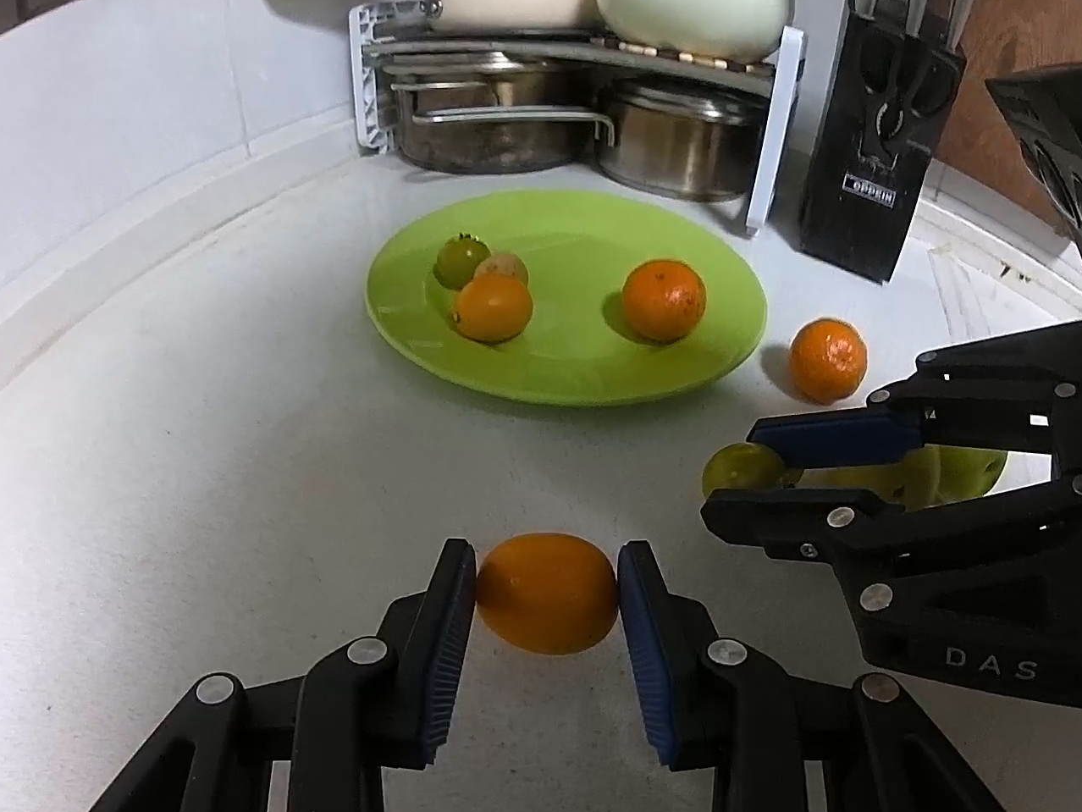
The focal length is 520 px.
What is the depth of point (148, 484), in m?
0.184
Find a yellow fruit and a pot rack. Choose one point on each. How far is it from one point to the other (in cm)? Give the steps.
Yellow fruit: at (493, 307), depth ≈ 23.1 cm
Pot rack: at (389, 29), depth ≈ 39.2 cm
Gap in the image plane ≈ 36.5 cm
Depth gap = 39.2 - 23.1 = 16.1 cm
Distance = √(gap in the image plane² + depth gap²) = √(36.5² + 16.1²) = 39.9 cm
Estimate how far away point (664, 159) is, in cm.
38.9
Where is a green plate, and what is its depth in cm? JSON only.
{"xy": [577, 354], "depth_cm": 24.3}
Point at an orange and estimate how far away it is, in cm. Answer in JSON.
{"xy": [544, 587], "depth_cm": 11.5}
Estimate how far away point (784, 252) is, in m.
0.357
